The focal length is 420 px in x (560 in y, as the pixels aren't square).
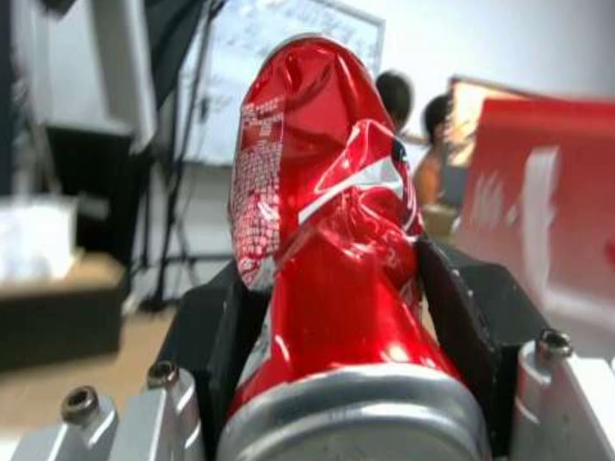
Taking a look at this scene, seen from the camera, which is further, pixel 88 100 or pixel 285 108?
pixel 88 100

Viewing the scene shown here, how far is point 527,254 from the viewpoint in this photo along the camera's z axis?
0.40 m

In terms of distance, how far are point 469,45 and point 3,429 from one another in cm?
387.0

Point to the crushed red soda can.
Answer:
(321, 229)

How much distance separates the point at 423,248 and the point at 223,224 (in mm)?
2852

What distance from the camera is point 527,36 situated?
389.8cm

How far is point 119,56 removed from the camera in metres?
1.06

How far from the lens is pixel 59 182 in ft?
7.49

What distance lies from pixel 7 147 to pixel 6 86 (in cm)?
6.4

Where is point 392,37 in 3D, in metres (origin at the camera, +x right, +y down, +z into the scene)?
(0.637, -1.090, 3.176)

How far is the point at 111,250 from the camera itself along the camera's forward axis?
228.5cm

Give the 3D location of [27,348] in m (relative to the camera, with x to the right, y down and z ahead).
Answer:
(-0.307, 0.097, 0.448)

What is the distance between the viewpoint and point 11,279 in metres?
0.44

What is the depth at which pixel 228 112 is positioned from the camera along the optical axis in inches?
99.84

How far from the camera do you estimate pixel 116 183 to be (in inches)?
86.12

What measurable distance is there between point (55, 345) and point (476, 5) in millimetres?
3852

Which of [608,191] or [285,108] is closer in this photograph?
[285,108]

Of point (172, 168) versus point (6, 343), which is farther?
point (172, 168)
